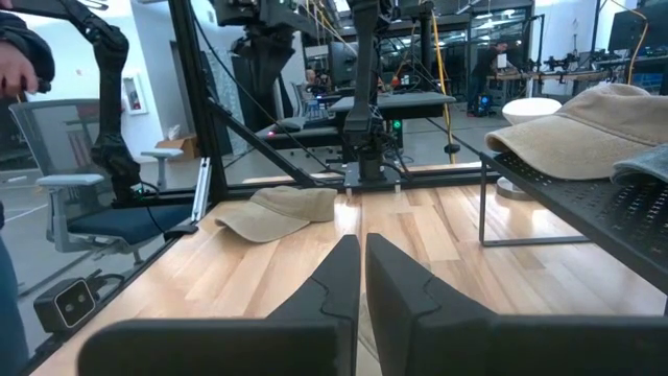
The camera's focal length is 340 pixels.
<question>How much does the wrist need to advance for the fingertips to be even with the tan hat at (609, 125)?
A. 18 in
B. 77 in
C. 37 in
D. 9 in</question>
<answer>D. 9 in</answer>
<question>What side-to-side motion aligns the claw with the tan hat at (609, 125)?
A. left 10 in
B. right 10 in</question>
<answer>B. right 10 in</answer>
